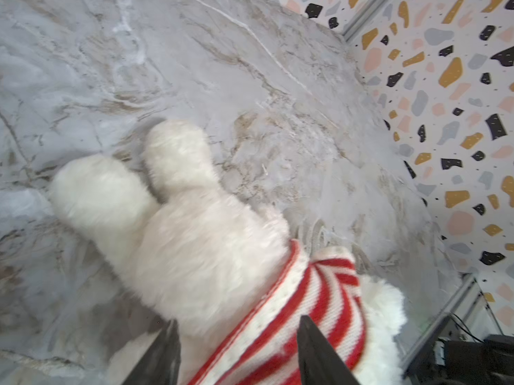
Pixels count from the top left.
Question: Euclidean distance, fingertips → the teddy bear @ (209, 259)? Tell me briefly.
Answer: Something like 2.6 in.

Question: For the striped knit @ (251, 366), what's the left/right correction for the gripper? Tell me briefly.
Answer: Around 0.3 in to the right.

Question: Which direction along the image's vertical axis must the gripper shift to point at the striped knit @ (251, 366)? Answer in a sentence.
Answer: Shift down.

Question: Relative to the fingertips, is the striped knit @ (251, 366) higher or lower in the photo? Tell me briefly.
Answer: In the photo, the striped knit @ (251, 366) appears lower than the fingertips.

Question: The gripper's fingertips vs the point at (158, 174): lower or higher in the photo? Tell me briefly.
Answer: In the photo, the gripper's fingertips appear lower than the point at (158, 174).

